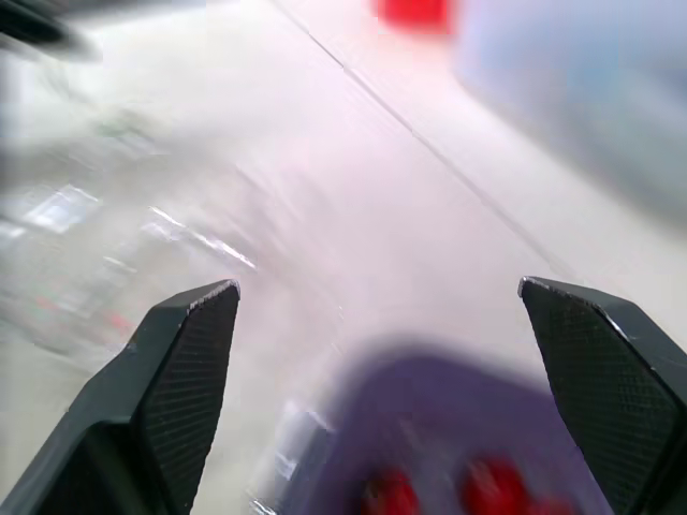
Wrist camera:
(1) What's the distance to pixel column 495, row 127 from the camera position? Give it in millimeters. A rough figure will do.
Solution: 439mm
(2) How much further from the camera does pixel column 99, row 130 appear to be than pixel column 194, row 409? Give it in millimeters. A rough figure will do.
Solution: 385mm
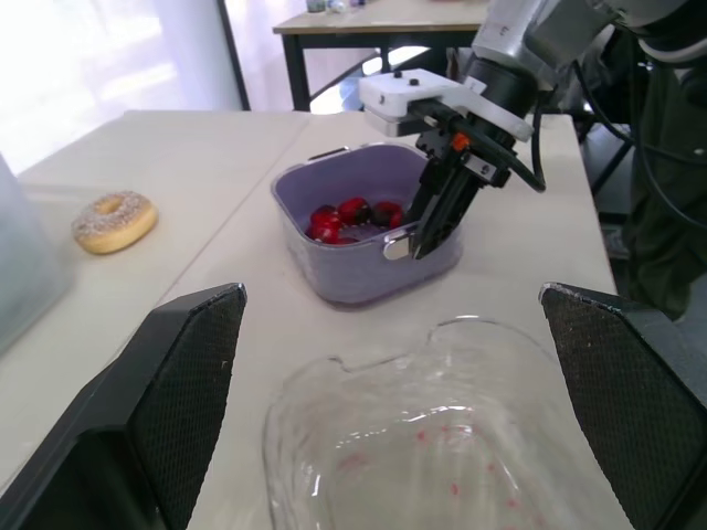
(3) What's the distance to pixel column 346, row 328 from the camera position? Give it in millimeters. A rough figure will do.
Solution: 344mm
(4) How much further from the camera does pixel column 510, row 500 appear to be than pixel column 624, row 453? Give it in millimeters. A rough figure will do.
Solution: 166mm
